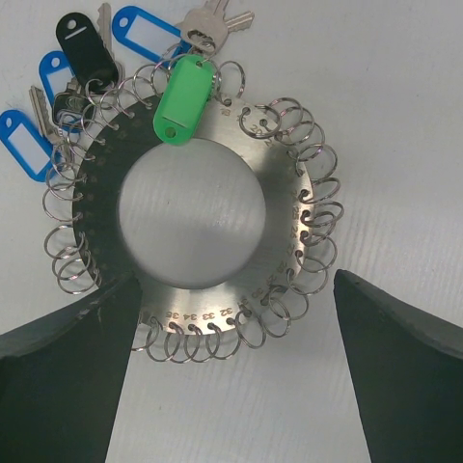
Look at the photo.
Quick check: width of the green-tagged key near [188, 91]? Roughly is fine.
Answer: About 22 millimeters
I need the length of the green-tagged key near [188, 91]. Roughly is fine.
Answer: About 49 millimeters
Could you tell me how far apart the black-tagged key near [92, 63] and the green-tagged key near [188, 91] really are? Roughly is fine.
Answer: About 62 millimeters
